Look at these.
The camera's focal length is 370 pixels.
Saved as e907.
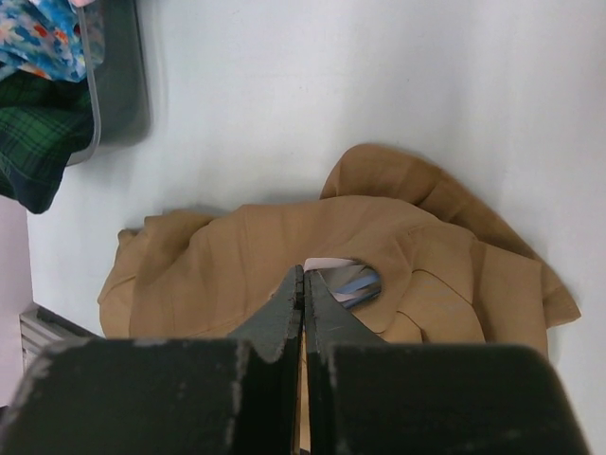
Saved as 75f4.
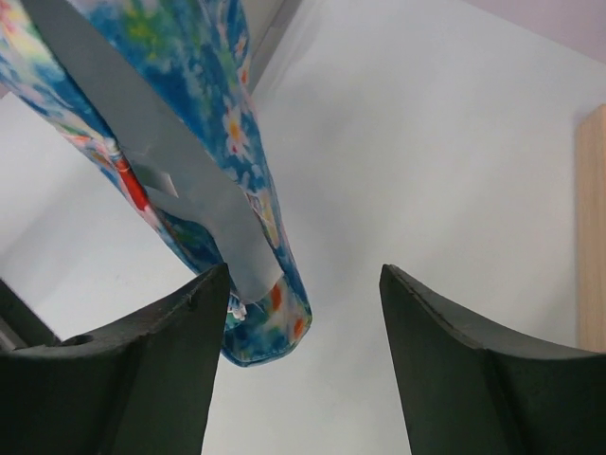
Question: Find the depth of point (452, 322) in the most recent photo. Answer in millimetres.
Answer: 85 millimeters

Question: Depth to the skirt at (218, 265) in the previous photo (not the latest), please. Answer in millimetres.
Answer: 325 millimeters

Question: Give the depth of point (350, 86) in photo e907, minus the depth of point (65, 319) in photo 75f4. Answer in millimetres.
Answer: -131 millimeters

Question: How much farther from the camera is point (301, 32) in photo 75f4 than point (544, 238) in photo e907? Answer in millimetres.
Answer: 291 millimeters

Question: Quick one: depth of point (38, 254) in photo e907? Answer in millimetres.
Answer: 646 millimeters

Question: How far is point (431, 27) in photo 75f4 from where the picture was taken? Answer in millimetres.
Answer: 530 millimeters

